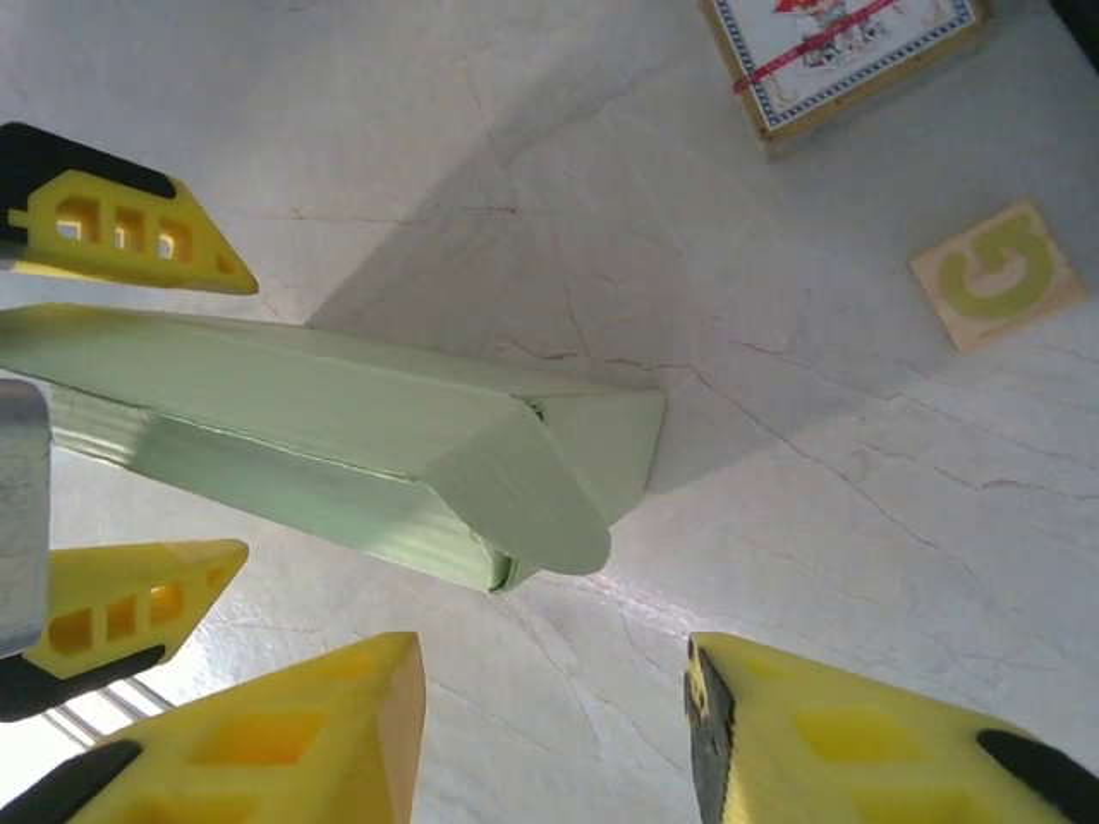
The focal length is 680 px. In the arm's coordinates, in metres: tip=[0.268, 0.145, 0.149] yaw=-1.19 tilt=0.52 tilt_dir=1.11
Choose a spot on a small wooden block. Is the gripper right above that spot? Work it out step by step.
Small wooden block: at (1001, 275)
Going straight down, the gripper lands at: (702, 489)
Gap right in the image ≈ 0.078 m
Gap up in the image ≈ 0.063 m
Image right, in the arm's axes = (cos(yaw), sin(yaw)) = (cos(-1.19), sin(-1.19)) = (0.372, -0.928)
Image up, in the arm's axes = (-sin(yaw), cos(yaw)) = (0.928, 0.372)
Move = gap right × image right + gap up × image up = 0.078 × (0.372, -0.928) + 0.063 × (0.928, 0.372) = (0.087, -0.049) m
New position = tip + move = (0.268, 0.145) + (0.087, -0.049) = (0.355, 0.096) m
Length of the move = √(0.087² + (-0.049)²) = 0.100 m
Lined up (within 0.02 m)? 0.100 ≥ 0.02, so no
